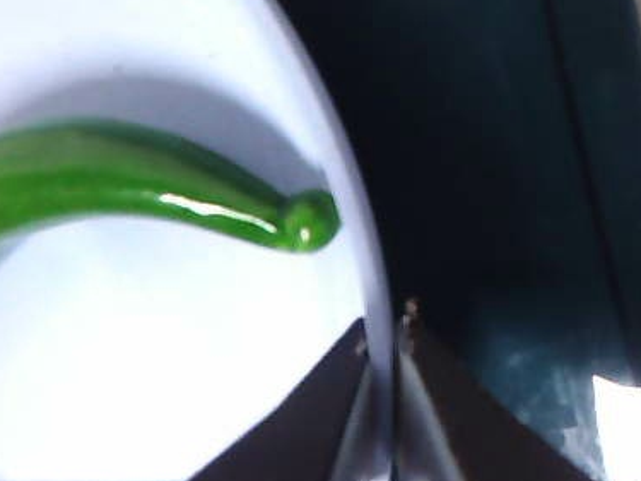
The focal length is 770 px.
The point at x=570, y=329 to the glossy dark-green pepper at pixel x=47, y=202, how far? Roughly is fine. around 10 cm
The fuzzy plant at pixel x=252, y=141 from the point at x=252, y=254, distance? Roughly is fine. not found
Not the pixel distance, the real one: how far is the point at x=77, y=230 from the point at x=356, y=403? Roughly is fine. around 11 cm
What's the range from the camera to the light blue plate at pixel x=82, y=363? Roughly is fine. around 20 cm
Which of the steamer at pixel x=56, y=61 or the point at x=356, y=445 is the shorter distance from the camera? steamer not found
